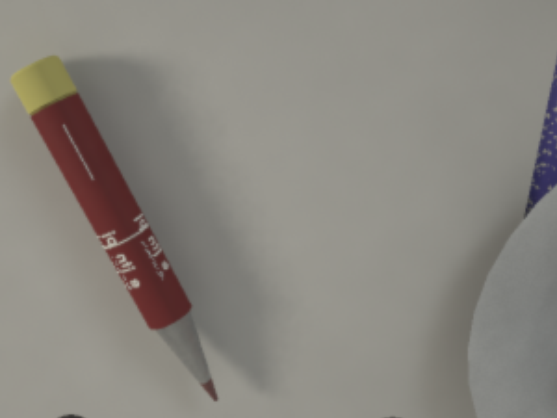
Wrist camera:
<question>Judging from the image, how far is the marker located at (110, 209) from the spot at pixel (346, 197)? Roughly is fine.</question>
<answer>86 mm</answer>
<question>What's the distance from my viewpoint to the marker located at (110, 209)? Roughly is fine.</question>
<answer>206 mm</answer>
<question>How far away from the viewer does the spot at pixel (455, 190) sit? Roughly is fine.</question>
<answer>230 mm</answer>
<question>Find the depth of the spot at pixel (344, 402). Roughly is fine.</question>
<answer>249 mm</answer>
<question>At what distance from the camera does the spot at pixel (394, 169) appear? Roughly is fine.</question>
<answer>227 mm</answer>
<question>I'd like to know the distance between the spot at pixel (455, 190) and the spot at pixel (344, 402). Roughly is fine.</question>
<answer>96 mm</answer>
